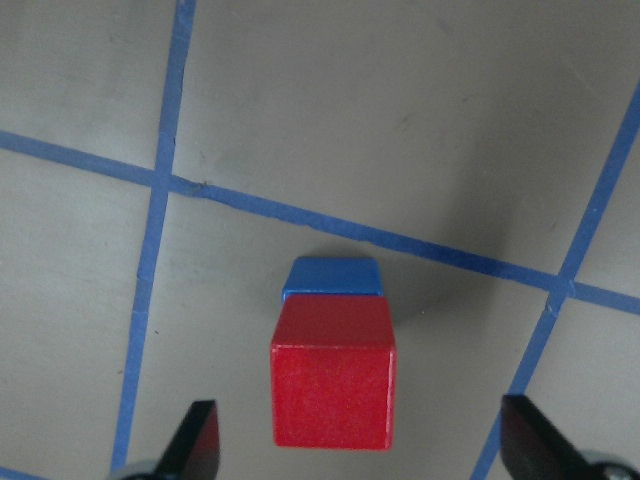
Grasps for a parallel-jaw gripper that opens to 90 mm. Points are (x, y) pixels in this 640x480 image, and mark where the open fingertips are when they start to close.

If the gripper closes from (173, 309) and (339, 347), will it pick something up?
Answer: No

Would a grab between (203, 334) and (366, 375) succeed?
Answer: No

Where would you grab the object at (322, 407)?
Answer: [[257, 355], [416, 358]]

